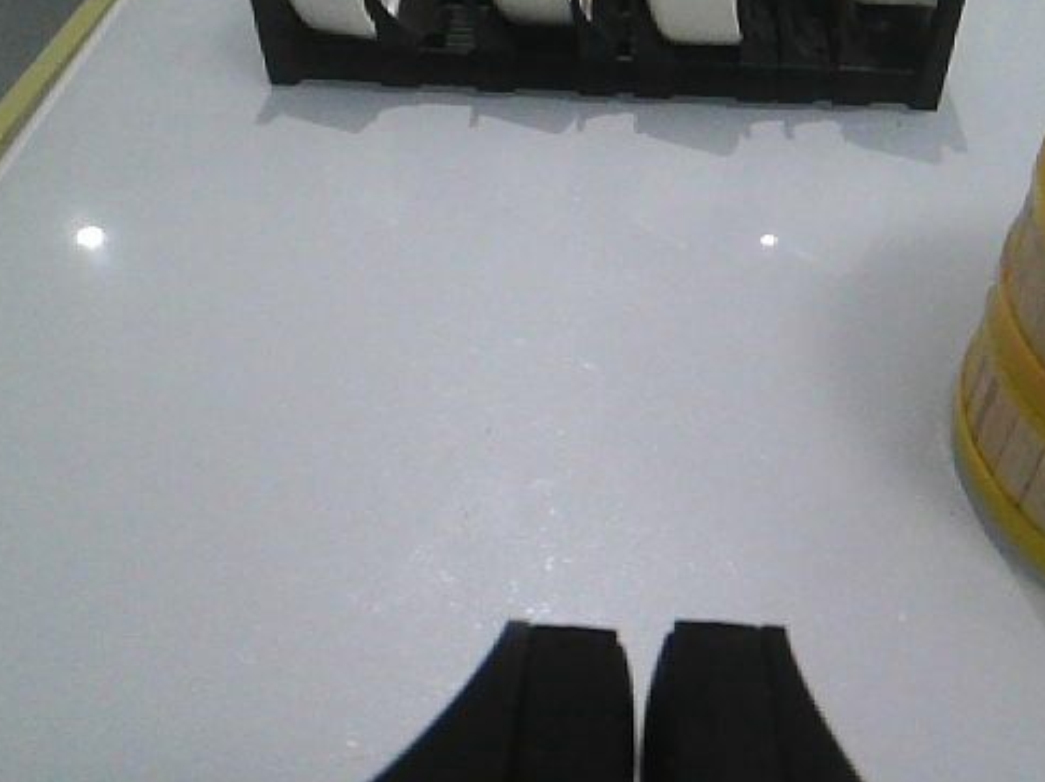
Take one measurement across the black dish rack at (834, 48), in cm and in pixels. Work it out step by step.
Real size ≈ 40.1 cm
Edge pixels: (263, 51), (951, 51)
Apparent size = 951 − 263 = 688 px
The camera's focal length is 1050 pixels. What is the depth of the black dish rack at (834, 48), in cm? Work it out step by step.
Depth = focal length × real size / apparent size = 1050 × 40.1 / 688 = 61.2 cm
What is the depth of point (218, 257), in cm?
52.7
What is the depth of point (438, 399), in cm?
46.5
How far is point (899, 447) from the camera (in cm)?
45.5
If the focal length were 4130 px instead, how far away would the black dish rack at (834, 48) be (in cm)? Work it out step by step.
Depth = focal length × real size / apparent size = 4130 × 40.1 / 688 = 240.7 cm
